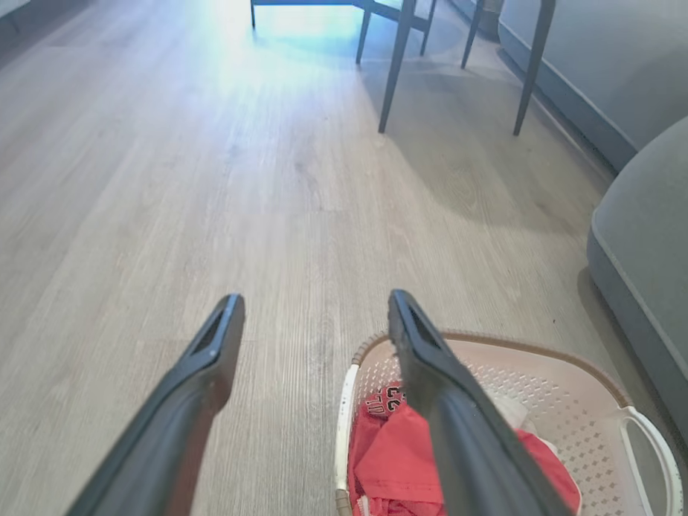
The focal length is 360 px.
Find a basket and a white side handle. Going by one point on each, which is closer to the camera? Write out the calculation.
Basket: pixel (584, 415), depth ≈ 39.9 cm
White side handle: pixel (676, 499), depth ≈ 29.1 cm
Comparison: 29.1 < 39.9
Answer: white side handle
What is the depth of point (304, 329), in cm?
58.5
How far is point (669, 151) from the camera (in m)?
0.475
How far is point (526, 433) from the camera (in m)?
0.427
